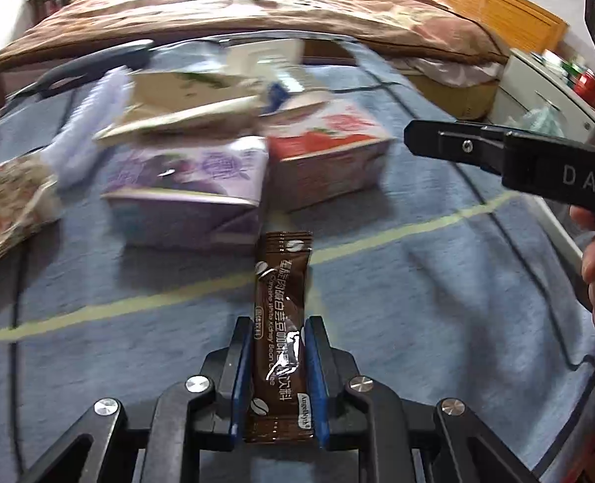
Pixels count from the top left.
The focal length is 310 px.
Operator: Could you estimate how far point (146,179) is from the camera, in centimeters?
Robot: about 12 cm
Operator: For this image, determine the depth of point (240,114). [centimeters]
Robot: about 14 cm
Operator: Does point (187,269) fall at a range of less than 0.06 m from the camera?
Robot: no
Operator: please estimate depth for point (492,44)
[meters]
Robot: about 0.77 m
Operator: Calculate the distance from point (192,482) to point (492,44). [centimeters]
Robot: about 130 cm
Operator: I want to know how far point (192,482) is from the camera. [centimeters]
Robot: about 4 cm
